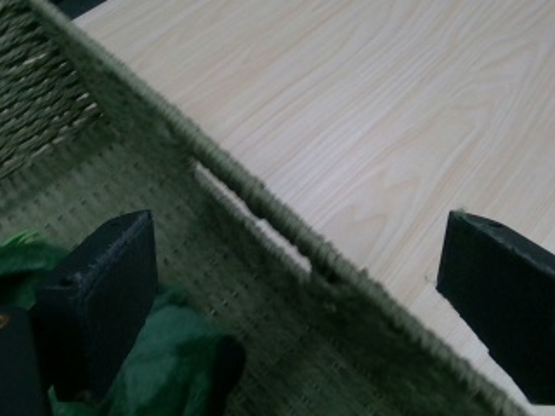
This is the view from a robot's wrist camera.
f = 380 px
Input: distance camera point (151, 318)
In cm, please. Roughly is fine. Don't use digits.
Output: seventeen centimetres
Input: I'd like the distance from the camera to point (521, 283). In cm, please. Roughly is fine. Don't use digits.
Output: seven centimetres
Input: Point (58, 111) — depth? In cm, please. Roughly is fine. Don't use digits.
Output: twenty-seven centimetres
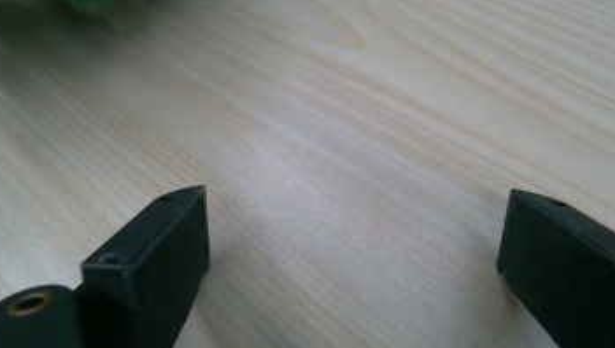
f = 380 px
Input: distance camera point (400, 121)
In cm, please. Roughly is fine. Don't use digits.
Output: thirteen centimetres
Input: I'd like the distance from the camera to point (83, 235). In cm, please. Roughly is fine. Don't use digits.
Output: eleven centimetres
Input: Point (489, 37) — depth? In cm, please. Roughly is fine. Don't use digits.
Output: fifteen centimetres
